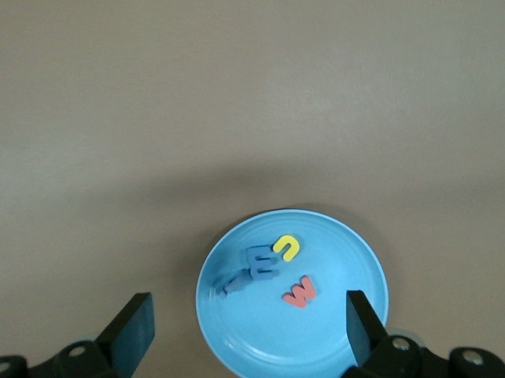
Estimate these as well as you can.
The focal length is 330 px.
### gripper-frame offset to the blue plate near 263,336?
Options: right 0 centimetres, up 14 centimetres and forward 18 centimetres | right 0 centimetres, down 14 centimetres and forward 18 centimetres
right 0 centimetres, down 14 centimetres and forward 18 centimetres

